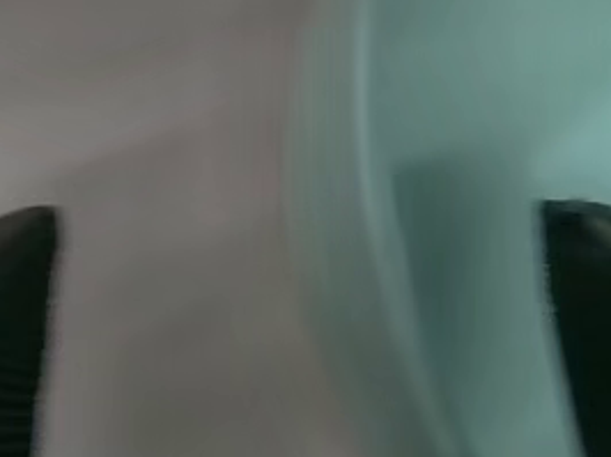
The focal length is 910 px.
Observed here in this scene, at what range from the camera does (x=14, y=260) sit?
0.083 m

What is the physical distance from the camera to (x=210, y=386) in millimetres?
117

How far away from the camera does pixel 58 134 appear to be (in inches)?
4.99

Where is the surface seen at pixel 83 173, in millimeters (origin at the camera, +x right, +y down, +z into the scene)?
(-31, -8, 126)

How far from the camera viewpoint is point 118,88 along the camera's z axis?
0.132 metres

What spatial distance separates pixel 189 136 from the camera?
13.4 centimetres

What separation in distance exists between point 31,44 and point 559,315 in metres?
0.081

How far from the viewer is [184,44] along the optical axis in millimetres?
138

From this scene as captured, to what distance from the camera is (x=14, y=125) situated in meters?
0.124

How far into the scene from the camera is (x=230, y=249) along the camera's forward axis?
128 millimetres

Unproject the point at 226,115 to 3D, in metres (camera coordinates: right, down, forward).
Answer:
(-0.012, -0.017, 0.137)

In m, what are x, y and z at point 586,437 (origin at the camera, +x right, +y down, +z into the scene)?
(0.027, 0.020, 0.093)

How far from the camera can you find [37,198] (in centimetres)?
12.3
